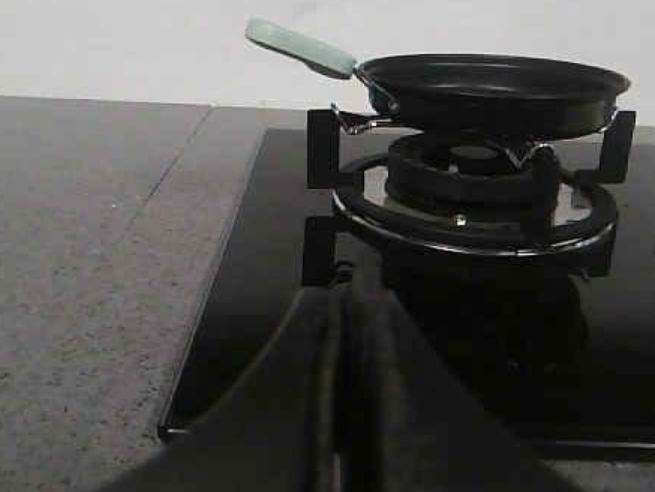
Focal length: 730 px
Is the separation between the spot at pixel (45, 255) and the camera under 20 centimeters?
No.
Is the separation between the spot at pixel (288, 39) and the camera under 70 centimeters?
Yes.
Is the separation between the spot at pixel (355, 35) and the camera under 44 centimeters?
No.
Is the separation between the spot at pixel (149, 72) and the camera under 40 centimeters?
No.
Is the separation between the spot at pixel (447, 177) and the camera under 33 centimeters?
No.
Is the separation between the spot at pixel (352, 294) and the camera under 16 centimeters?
Yes.
